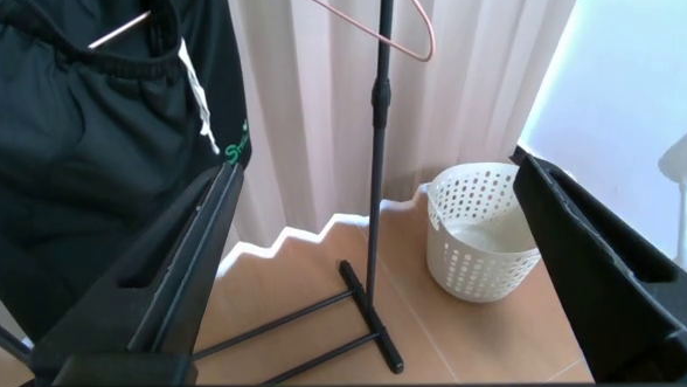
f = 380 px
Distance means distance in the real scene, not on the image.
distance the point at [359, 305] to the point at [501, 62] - 0.99 meters
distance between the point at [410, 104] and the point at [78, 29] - 1.01 meters
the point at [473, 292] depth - 1.25 meters
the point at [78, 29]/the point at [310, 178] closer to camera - The point at [78, 29]
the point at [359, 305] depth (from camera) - 1.31 meters
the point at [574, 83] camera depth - 1.40 meters
